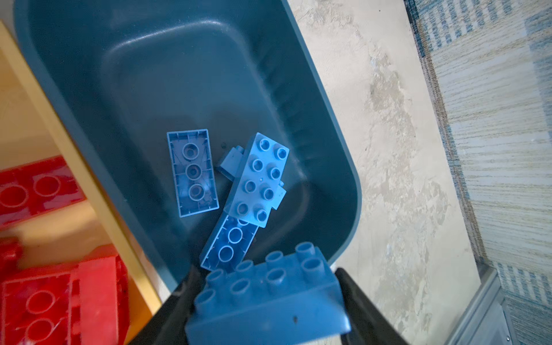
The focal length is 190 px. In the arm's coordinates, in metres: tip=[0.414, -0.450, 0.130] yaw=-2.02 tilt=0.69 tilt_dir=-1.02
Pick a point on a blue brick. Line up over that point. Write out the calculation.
Blue brick: pixel (268, 304)
Spot straight below the gripper: (267, 276)
Offset right in the image: about -0.007 m
Offset up in the image: about -0.001 m
Image right, in the arm's axes = (cos(yaw), sin(yaw)) = (cos(-2.02), sin(-2.02)) = (-0.434, -0.901)
Image up, in the arm's axes = (-sin(yaw), cos(yaw)) = (0.901, -0.434)
Move = offset right * image right + offset up * image up = -0.007 * (-0.434, -0.901) + (-0.001) * (0.901, -0.434) = (0.002, 0.007) m
Goal = tip + move = (0.414, -0.450) + (0.002, 0.007) = (0.416, -0.443) m
Length of the move = sqrt(0.002^2 + 0.007^2) = 0.007 m
Lined up to begin with (within 0.02 m)? 0.007 < 0.02, so yes
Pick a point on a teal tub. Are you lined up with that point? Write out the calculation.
Teal tub: pixel (149, 74)
Spot straight below the gripper: (267, 276)
Offset right in the image: about -0.067 m
Offset up in the image: about 0.131 m
Image right, in the arm's axes = (cos(yaw), sin(yaw)) = (cos(-2.02), sin(-2.02)) = (-0.434, -0.901)
Image up, in the arm's axes = (-sin(yaw), cos(yaw)) = (0.901, -0.434)
Move = offset right * image right + offset up * image up = -0.067 * (-0.434, -0.901) + 0.131 * (0.901, -0.434) = (0.147, 0.004) m
Goal = tip + move = (0.414, -0.450) + (0.147, 0.004) = (0.561, -0.446) m
Length of the move = sqrt(0.147^2 + 0.004^2) = 0.147 m
Lined up (within 0.02 m)? 0.147 >= 0.02, so no
